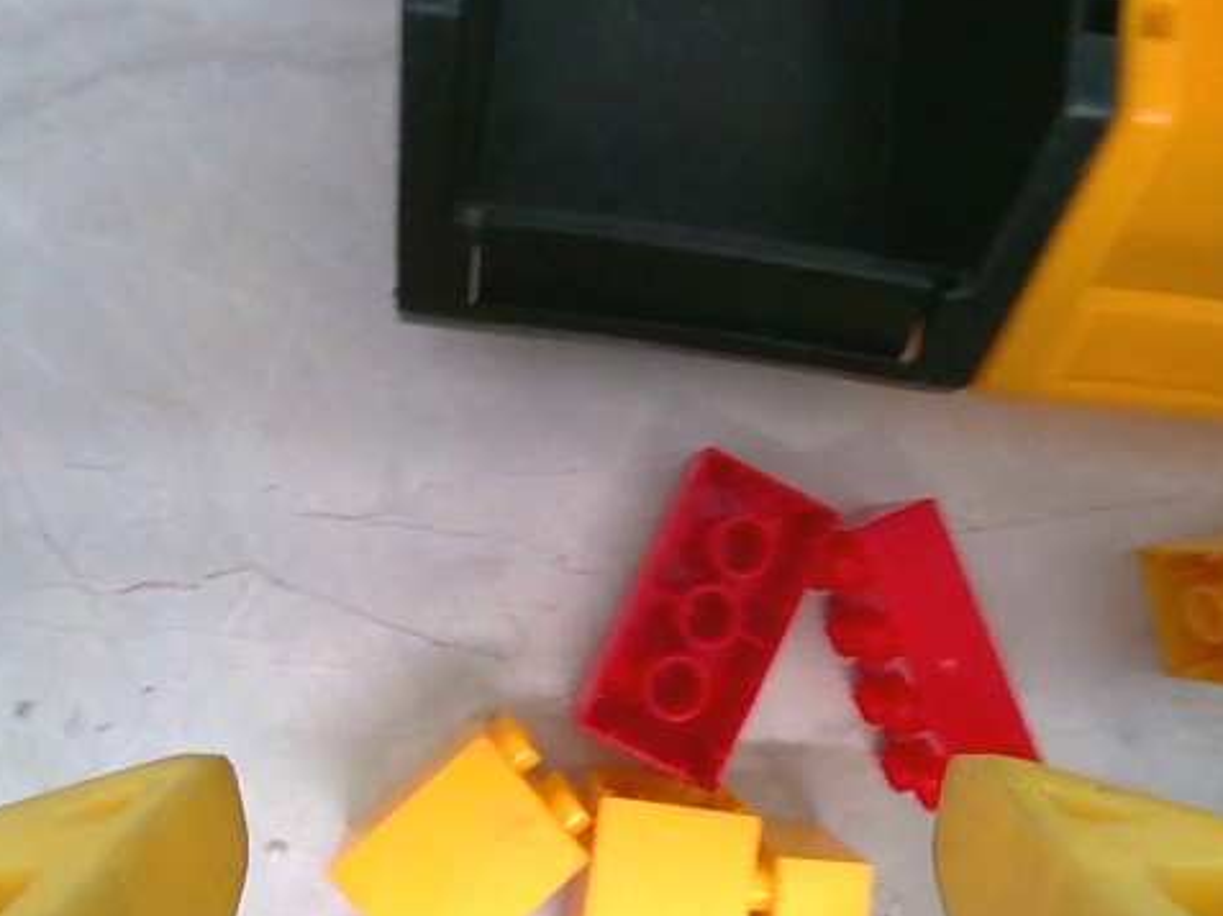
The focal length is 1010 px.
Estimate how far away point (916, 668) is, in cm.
20.3
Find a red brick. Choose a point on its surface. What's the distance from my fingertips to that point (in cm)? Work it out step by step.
Where the fingertips would meet: pixel (591, 815), depth ≈ 9.3 cm
Red brick: pixel (706, 611), depth ≈ 21.1 cm
Forward = object depth - fingertip depth = 21.1 - 9.3 = 11.8 cm
Right of the fingertips ≈ 2.5 cm
Down from the fingertips ≈ 0.2 cm
Total distance = sqrt(forward^2 + right^2 + down^2) = sqrt(11.8^2 + 2.5^2 + 0.2^2) = 12.1 cm
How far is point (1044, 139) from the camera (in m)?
0.172
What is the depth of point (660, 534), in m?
0.212
